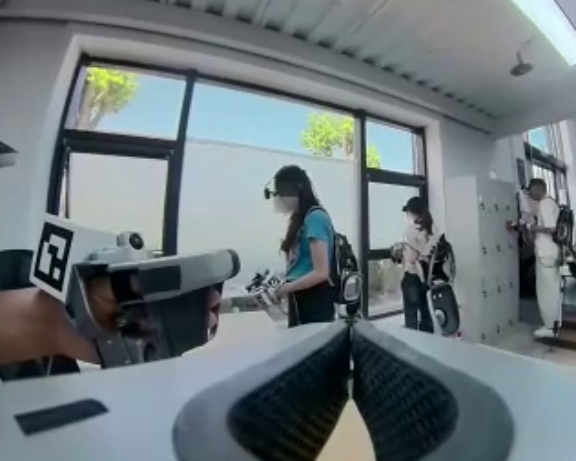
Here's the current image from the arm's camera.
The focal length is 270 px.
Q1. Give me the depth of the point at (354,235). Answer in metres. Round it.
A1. 2.74m.

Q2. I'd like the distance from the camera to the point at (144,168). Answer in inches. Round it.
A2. 80in.

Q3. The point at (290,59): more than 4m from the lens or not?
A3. No.

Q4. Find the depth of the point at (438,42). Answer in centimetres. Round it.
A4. 178cm.

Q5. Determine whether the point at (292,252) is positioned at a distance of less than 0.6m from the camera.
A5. No.

